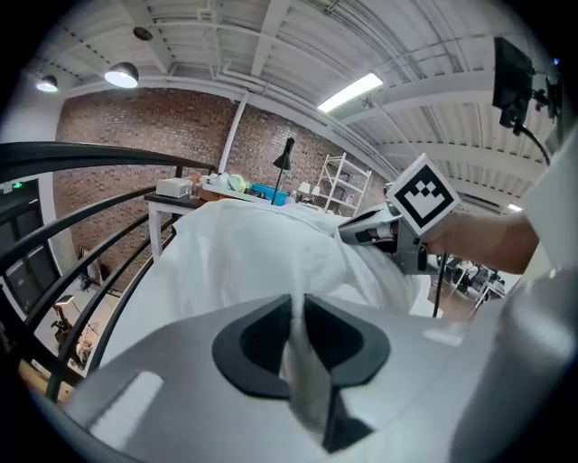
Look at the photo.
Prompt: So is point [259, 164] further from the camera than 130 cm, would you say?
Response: Yes

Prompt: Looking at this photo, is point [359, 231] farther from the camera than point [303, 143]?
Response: No

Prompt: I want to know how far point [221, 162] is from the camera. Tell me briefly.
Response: Looks like 223 cm.

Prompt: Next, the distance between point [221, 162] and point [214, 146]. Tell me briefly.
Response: ~41 cm

